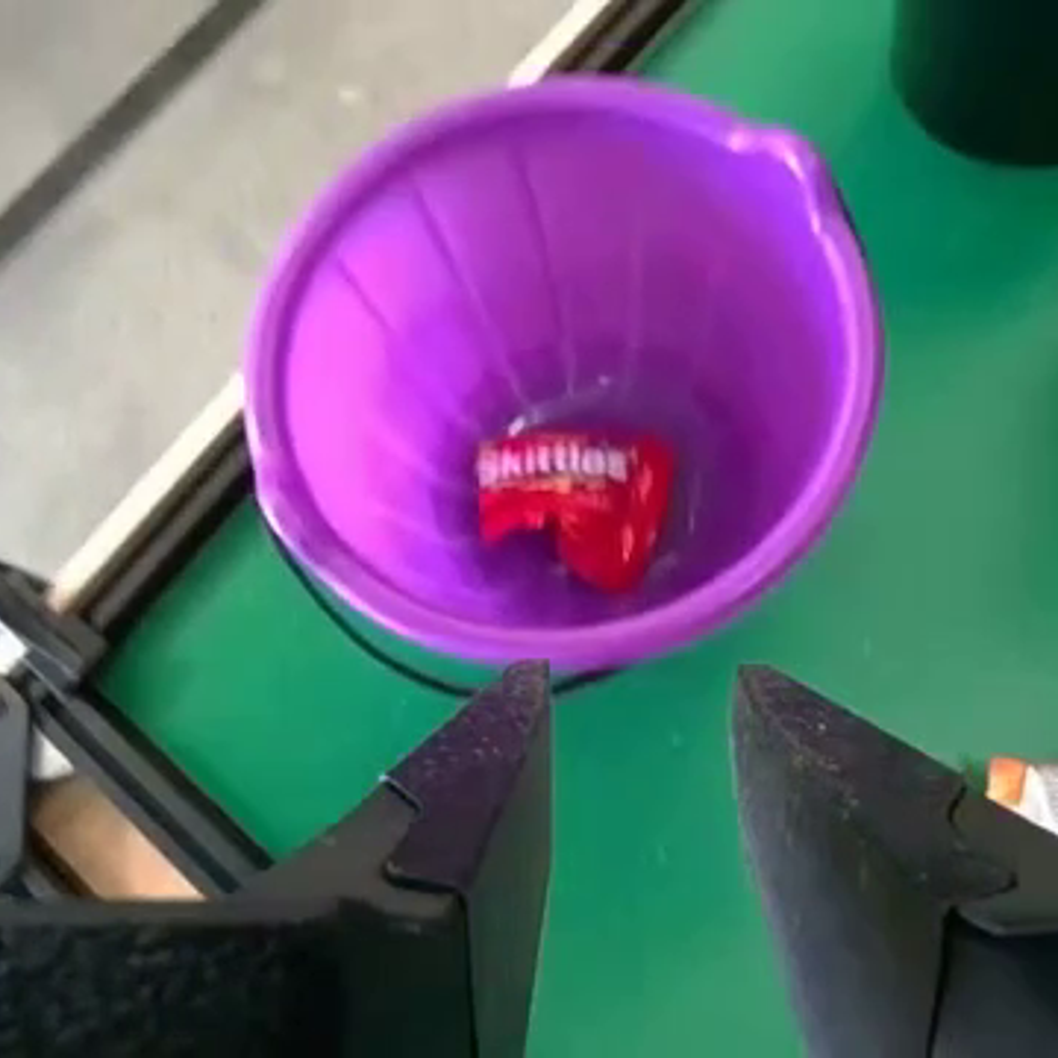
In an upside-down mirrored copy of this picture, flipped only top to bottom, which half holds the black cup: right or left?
right
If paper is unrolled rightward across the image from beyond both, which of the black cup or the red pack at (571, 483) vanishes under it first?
the red pack
